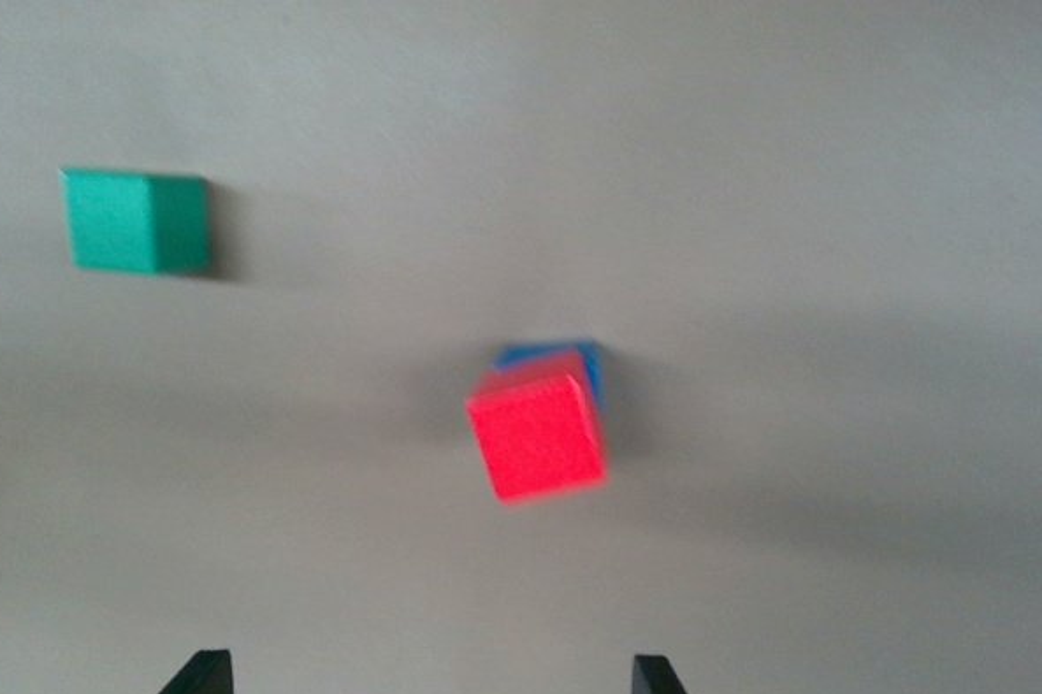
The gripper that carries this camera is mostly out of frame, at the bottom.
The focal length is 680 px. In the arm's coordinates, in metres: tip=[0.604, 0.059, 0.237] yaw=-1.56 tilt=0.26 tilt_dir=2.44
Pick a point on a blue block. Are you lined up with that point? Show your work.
Blue block: at (517, 352)
Spot straight below the gripper: (512, 458)
Gap right in the picture ≈ -0.008 m
Gap up in the picture ≈ 0.030 m
Picture right, in the arm's axes = (cos(yaw), sin(yaw)) = (cos(-1.56), sin(-1.56)) = (0.011, -1.000)
Picture up, in the arm's axes = (-sin(yaw), cos(yaw)) = (1.000, 0.011)
Move = gap right · picture right + gap up · picture up = -0.008 · (0.011, -1.000) + 0.030 · (1.000, 0.011) = (0.030, 0.008) m
New position = tip + move = (0.604, 0.059) + (0.030, 0.008) = (0.634, 0.067) m
Distance to move = √(0.030² + 0.008²) = 0.031 m
Lined up (within 0.02 m)? 0.031 ≥ 0.02, so no
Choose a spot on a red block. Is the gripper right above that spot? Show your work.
Red block: at (533, 412)
Spot straight below the gripper: (512, 458)
Gap right in the picture ≈ 0.008 m
Gap up in the picture ≈ 0.022 m
Picture right, in the arm's axes = (cos(yaw), sin(yaw)) = (cos(-1.56), sin(-1.56)) = (0.011, -1.000)
Picture up, in the arm's axes = (-sin(yaw), cos(yaw)) = (1.000, 0.011)
Move = gap right · picture right + gap up · picture up = 0.008 · (0.011, -1.000) + 0.022 · (1.000, 0.011) = (0.022, -0.008) m
New position = tip + move = (0.604, 0.059) + (0.022, -0.008) = (0.626, 0.051) m
Distance to move = √(0.022² + (-0.008)²) = 0.023 m
Lined up (within 0.02 m)? 0.023 ≥ 0.02, so no
